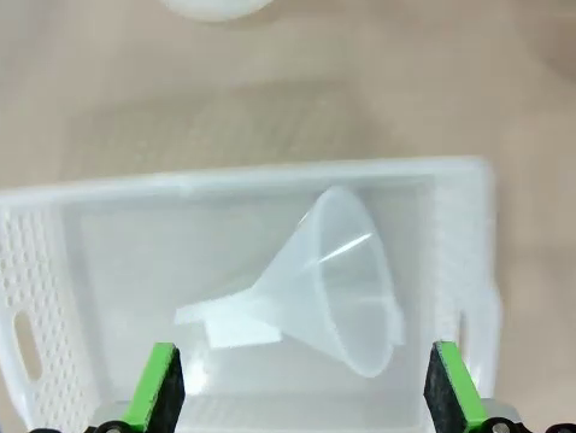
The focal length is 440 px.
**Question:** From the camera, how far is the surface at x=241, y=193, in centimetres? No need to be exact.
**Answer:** 28 centimetres

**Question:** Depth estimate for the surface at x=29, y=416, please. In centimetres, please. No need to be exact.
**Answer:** 24 centimetres

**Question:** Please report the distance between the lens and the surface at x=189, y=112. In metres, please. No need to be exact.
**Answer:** 0.27 metres

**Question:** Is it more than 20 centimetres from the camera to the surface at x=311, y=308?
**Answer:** yes

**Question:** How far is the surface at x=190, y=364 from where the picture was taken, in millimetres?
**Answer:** 301 millimetres

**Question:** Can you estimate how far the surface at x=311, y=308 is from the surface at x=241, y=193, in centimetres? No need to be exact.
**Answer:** 9 centimetres

